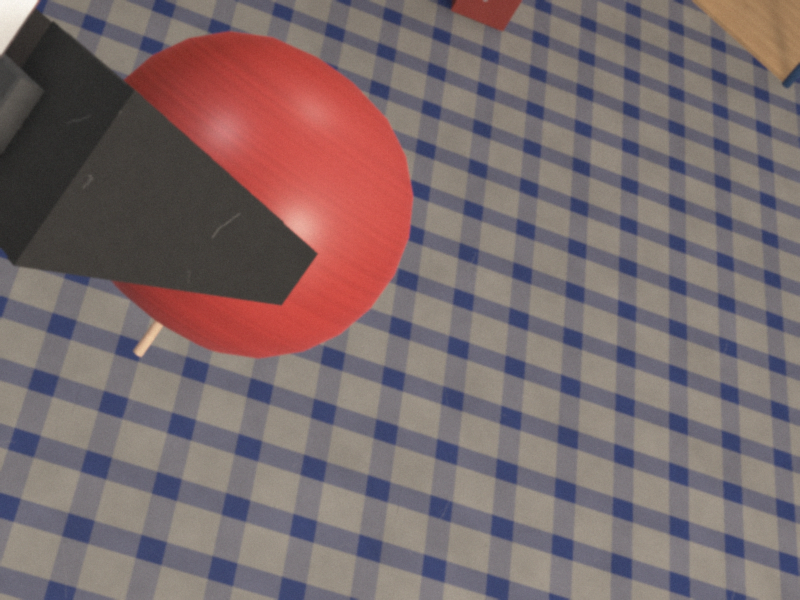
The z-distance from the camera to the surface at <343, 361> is 5 ft.
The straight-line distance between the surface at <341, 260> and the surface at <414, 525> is 3 ft.
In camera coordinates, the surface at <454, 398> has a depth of 5 ft.
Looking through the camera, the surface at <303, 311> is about 1 ft away.
